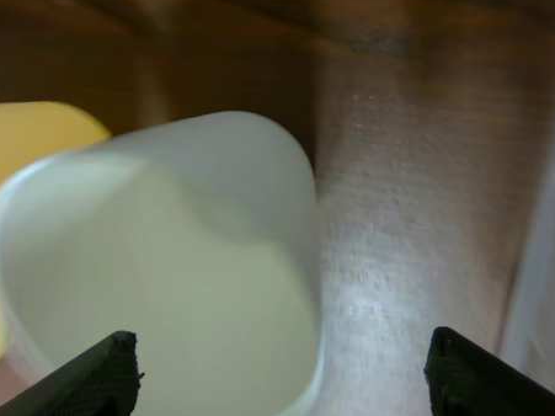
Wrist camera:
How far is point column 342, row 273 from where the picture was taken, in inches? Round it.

6

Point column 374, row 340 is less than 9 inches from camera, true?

Yes.

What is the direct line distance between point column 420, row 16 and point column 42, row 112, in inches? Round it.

5

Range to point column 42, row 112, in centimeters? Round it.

15

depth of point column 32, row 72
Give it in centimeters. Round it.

15

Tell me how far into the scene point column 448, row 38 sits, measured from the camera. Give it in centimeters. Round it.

12

